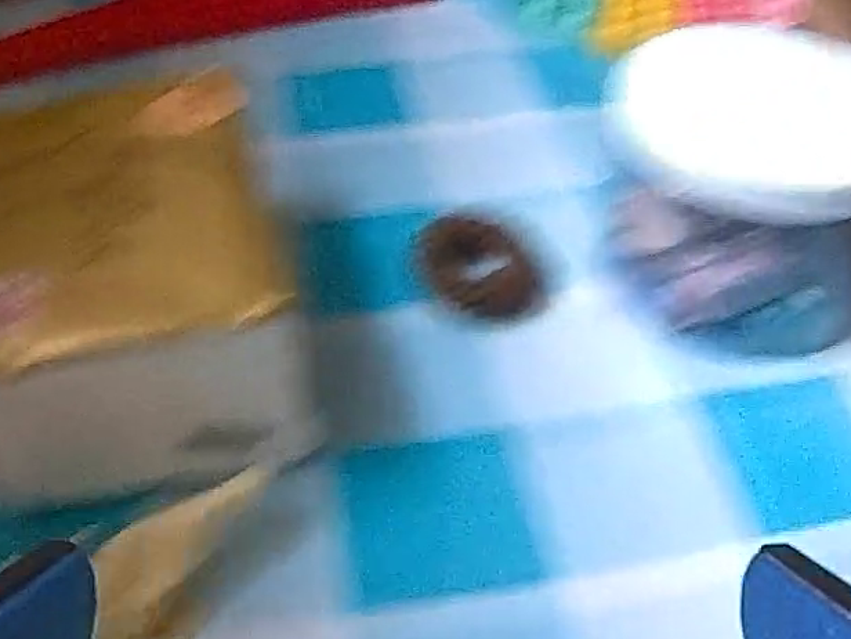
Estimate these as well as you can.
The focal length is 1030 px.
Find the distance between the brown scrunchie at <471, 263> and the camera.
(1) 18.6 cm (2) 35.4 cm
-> 2
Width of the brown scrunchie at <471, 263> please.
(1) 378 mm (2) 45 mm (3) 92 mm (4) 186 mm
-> 2
